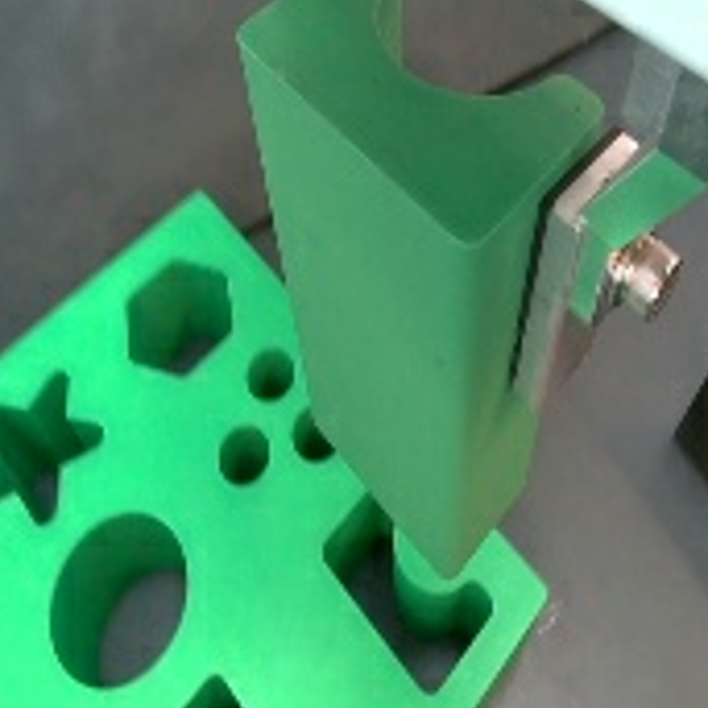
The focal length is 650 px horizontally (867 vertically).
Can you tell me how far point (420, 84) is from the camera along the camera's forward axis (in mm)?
123

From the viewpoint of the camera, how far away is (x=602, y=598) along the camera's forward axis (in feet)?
0.961

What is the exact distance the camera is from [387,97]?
0.122 meters

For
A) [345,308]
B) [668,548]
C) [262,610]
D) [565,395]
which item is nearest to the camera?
[345,308]

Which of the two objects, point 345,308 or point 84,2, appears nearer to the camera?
point 345,308

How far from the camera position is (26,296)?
1.167 feet

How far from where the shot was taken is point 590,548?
304 mm

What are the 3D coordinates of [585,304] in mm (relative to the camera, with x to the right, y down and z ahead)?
(43, -7, 117)

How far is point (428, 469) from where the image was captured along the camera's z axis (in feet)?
0.529

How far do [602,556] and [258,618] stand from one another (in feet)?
0.539

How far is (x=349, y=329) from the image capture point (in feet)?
0.514

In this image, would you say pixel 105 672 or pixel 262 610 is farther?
pixel 105 672

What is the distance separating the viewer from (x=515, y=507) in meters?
0.315

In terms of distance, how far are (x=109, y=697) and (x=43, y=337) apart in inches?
5.28

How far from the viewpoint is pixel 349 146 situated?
118mm

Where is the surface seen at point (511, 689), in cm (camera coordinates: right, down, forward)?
(7.0, 11.1, 27.8)

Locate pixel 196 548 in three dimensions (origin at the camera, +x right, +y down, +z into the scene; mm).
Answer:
(-62, 58, 261)

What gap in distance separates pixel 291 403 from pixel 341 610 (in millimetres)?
73

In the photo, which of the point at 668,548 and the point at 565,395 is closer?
the point at 668,548

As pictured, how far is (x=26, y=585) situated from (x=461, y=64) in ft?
1.090

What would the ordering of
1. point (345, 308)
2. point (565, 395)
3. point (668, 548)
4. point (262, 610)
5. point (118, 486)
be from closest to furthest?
1. point (345, 308)
2. point (262, 610)
3. point (118, 486)
4. point (668, 548)
5. point (565, 395)

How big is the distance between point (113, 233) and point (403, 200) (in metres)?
0.292

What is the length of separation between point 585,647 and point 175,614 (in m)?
0.187
